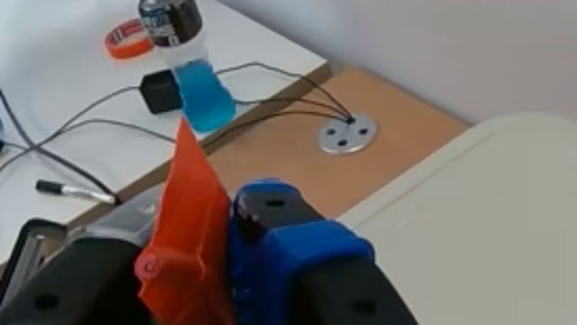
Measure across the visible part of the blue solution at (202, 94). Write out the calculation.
Real span ≈ 9.2 cm
Edge pixels: (187, 63), (218, 126)
Apparent span = √((218 − 187)² + (126 − 63)²) = 70 px
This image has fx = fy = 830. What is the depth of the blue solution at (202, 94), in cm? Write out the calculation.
Depth = focal length × real span ÷ apparent span = 830 × 9.2 ÷ 70 = 109.1 cm
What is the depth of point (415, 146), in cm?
96.1
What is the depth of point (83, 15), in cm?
144.9
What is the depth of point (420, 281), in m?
0.527
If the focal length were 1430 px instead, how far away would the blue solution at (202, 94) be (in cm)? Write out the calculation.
Depth = focal length × real span ÷ apparent span = 1430 × 9.2 ÷ 70 = 187.9 cm
